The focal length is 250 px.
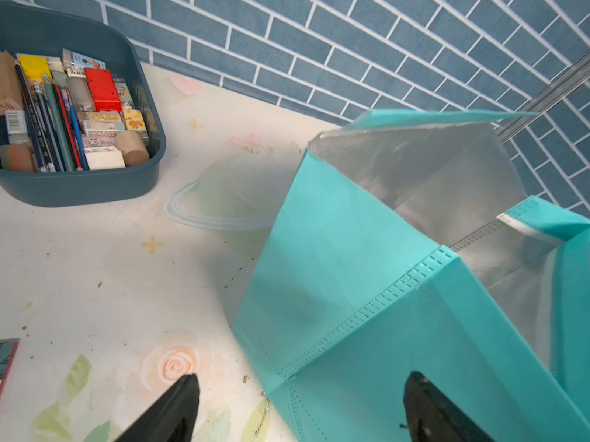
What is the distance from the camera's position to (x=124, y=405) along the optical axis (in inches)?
8.55

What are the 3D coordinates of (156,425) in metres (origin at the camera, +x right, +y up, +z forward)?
(-0.038, -0.053, 0.066)

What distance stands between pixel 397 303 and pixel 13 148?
386 millimetres

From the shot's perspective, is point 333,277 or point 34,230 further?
point 34,230

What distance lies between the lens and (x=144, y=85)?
331mm

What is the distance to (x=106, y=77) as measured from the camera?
0.35m

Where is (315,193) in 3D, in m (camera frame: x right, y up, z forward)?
(0.010, 0.012, 0.126)

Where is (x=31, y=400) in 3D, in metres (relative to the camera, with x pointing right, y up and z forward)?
(-0.214, -0.137, 0.198)

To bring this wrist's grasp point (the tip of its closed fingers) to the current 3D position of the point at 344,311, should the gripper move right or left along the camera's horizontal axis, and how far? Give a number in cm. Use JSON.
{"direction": "right", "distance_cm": 2.5}

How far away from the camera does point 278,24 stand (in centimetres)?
45.9

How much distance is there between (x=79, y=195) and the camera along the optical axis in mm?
265

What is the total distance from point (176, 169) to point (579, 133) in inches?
34.66

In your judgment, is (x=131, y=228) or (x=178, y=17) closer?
(x=131, y=228)

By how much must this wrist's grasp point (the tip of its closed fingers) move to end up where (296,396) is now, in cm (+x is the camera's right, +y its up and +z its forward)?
(-0.1, -8.9, 11.9)

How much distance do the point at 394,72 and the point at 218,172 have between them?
1.456ft

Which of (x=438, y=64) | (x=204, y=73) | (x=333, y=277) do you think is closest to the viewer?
(x=333, y=277)

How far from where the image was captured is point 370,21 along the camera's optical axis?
1.553ft

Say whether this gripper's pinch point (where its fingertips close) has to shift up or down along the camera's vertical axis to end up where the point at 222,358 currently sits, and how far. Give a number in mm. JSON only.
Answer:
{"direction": "down", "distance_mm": 86}

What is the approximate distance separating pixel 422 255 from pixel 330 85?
1.791 feet

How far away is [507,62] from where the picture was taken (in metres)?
0.57

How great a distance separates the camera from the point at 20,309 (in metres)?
0.22

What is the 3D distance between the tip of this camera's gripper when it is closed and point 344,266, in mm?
53

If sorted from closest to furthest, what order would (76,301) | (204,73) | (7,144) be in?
(76,301) < (7,144) < (204,73)

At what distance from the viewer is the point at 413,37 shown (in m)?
0.51

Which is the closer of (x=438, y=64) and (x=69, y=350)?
(x=69, y=350)

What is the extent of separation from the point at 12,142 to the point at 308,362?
14.46 inches

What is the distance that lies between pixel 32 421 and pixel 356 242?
0.938 ft
